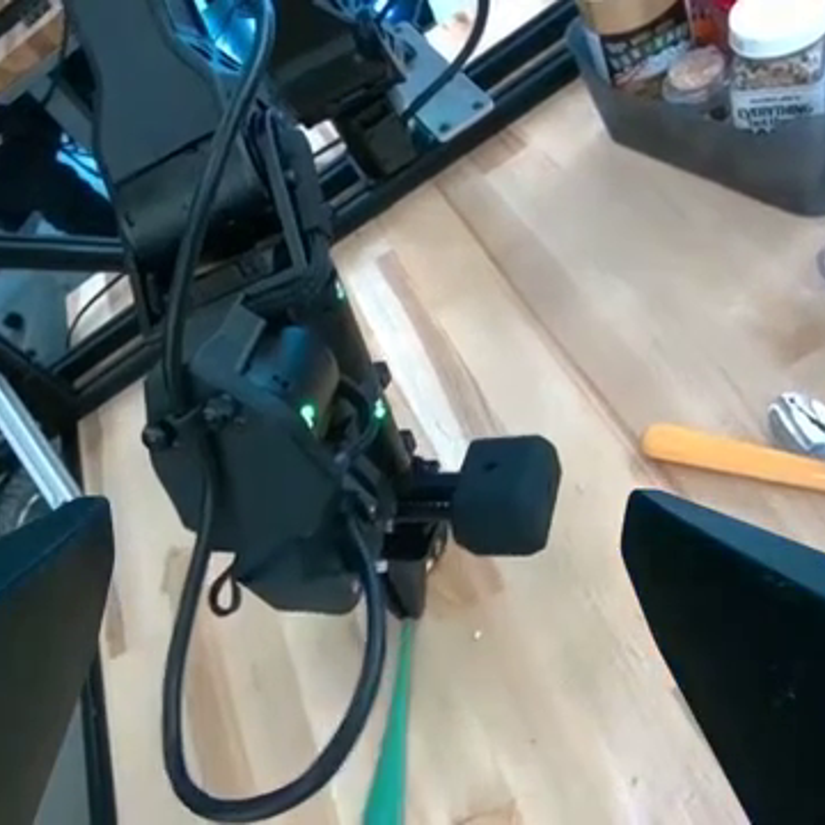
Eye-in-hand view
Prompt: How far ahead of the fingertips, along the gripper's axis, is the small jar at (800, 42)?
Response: 0.301 m

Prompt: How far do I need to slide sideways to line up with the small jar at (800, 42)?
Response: 0.223 m to the right

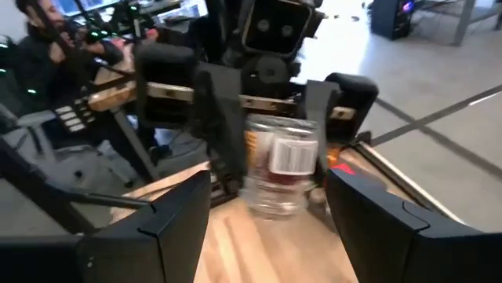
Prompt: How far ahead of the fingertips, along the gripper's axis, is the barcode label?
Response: 0.022 m

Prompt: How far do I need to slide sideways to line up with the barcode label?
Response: 0.012 m to the right

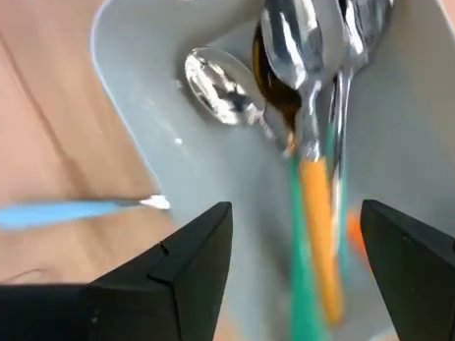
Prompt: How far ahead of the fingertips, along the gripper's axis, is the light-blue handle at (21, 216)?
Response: 0.108 m

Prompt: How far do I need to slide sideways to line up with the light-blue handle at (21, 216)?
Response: 0.196 m to the left

